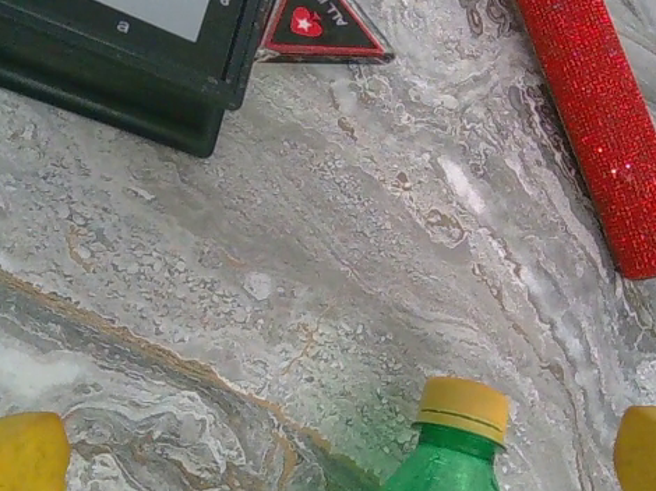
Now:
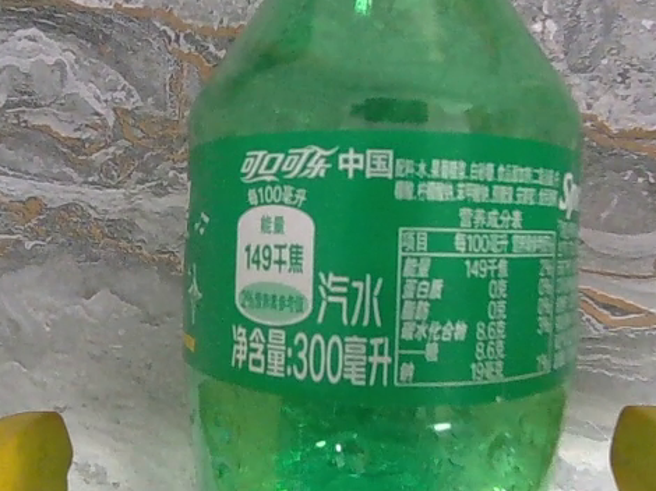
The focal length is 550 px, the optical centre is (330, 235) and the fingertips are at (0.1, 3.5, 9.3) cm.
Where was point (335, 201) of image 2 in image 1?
out of view
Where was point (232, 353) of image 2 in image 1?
out of view
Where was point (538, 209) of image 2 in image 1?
out of view
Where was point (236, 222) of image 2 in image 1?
out of view
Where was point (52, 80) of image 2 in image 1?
[194, 430]
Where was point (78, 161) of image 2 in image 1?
out of view
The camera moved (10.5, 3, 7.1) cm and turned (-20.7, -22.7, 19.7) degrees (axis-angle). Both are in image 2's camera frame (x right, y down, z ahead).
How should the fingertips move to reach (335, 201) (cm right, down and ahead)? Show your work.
Match in image 1: out of view, so can't triangulate
Depth ~ 7.3 cm
Right of the camera = (x - centre x) * depth / focal length = (335 - 330) * 7.3 / 550 = 0.1 cm
Down from the camera = (y - centre y) * depth / focal length = (201 - 235) * 7.3 / 550 = -0.5 cm
Offset = (right, down, depth) - fingertips = (0.1, -0.5, 7.3) - (0.1, 3.5, 9.3) = (0.0, -4.0, -2.0) cm
Between the fingers? no
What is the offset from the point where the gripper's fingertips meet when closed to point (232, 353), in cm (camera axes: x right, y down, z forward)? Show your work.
Match in image 1: out of view, so can't triangulate
Depth ~ 7.9 cm
Right of the camera = (x - centre x) * depth / focal length = (232 - 330) * 7.9 / 550 = -1.4 cm
Down from the camera = (y - centre y) * depth / focal length = (353 - 235) * 7.9 / 550 = 1.7 cm
Offset = (right, down, depth) - fingertips = (-1.4, 1.7, 7.9) - (0.1, 3.5, 9.3) = (-1.5, -1.8, -1.4) cm
Between the fingers? no
